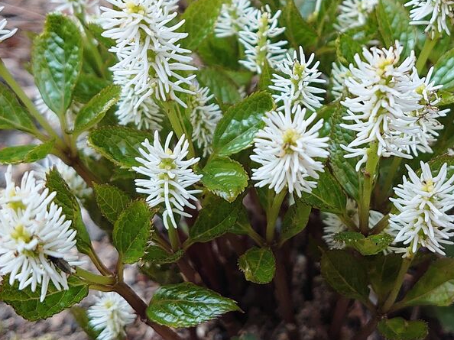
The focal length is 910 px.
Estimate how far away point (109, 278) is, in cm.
26.5
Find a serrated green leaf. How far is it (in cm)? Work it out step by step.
Pixel: (56, 61)
Edges: (55, 113), (59, 14)
Size in pixels = sqrt((59 - 55)^2 + (113 - 14)^2) = 99 px
True size: about 3.1 cm
Depth = focal length * true size / size in pixels = 910 * 3.1 / 99 = 28.5 cm
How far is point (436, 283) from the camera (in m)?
0.290
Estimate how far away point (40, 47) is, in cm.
28.6
